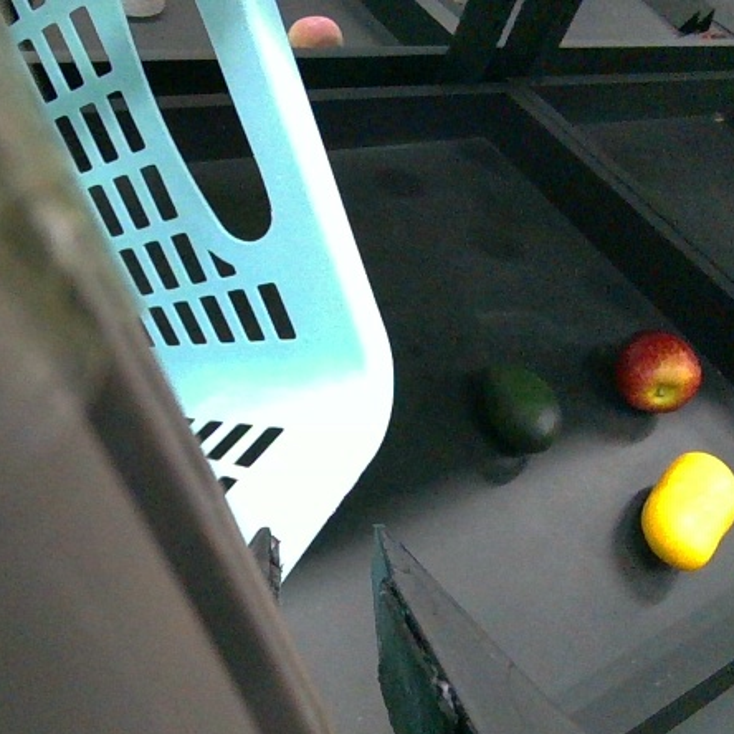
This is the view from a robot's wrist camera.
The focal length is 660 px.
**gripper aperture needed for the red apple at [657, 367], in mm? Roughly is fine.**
About 77 mm

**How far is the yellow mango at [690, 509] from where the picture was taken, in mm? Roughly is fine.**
About 540 mm

